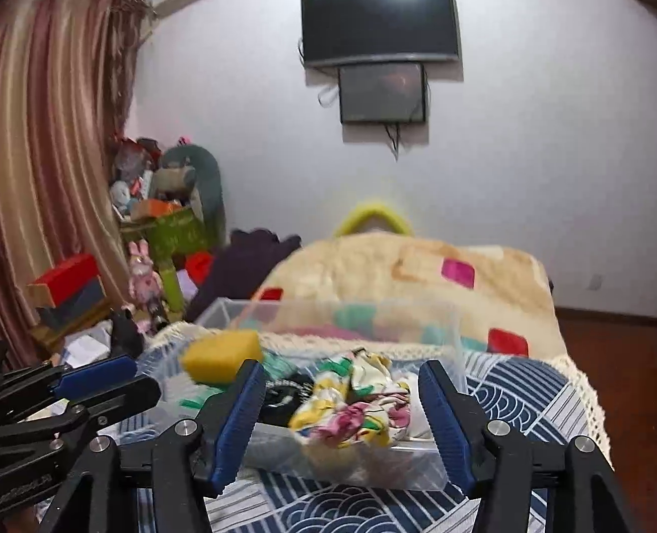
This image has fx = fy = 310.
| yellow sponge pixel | <222, 355> |
